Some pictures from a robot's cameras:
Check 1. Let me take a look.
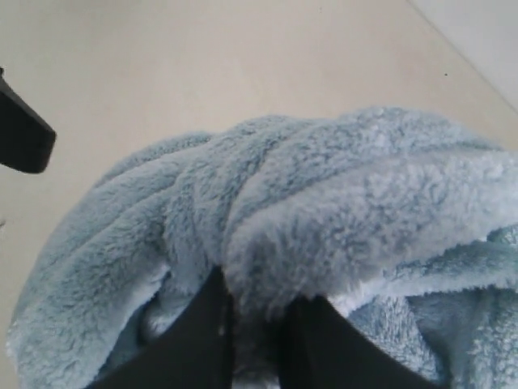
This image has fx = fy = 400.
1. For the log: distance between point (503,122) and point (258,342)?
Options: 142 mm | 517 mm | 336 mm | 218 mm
517 mm
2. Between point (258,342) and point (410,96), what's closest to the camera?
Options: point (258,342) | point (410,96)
point (258,342)
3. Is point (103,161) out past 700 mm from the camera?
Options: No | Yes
No
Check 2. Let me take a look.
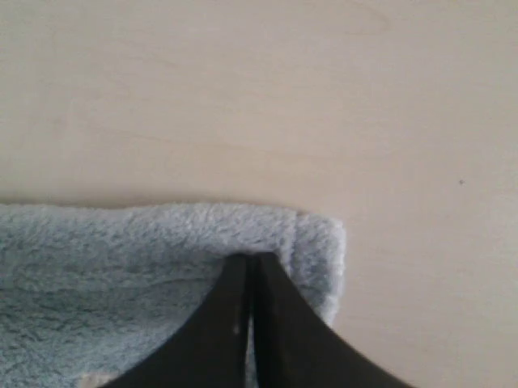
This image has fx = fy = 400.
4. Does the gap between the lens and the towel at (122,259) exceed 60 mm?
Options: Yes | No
Yes
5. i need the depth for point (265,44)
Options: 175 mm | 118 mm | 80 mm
118 mm
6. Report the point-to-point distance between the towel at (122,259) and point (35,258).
23 mm
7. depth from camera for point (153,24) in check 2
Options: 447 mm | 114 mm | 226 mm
114 mm
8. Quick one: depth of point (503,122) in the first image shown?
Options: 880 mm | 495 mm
495 mm
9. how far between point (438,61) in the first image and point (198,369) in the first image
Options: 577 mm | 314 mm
577 mm
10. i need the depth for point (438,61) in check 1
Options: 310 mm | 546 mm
546 mm
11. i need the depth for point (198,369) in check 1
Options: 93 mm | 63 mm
63 mm
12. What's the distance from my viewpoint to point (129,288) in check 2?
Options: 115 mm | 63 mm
115 mm
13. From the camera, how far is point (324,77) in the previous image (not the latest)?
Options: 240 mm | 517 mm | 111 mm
517 mm
